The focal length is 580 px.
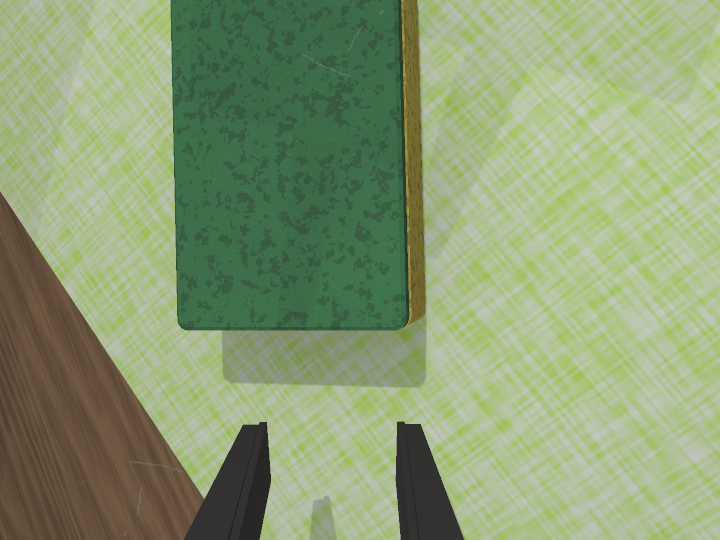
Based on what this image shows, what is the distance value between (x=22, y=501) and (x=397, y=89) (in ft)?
0.644

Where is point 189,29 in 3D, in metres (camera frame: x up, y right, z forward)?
(0.064, -0.045, 0.154)

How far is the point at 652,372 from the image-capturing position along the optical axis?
155 millimetres

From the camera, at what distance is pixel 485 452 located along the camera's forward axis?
0.166m

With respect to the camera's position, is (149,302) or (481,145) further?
(149,302)

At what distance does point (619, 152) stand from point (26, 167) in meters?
0.197

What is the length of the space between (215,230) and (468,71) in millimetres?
85

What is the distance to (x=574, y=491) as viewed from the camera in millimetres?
160

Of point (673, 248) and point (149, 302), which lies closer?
point (673, 248)

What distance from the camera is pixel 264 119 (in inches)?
5.84

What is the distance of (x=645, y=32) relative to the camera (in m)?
0.155

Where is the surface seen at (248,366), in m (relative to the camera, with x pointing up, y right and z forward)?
(-0.031, -0.036, 0.186)

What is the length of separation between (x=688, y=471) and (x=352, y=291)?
0.101 m

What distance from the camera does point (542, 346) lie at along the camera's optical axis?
0.532ft

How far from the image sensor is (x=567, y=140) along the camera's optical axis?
161 millimetres

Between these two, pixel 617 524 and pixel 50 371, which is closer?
pixel 617 524

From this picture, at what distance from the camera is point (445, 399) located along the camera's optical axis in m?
0.169
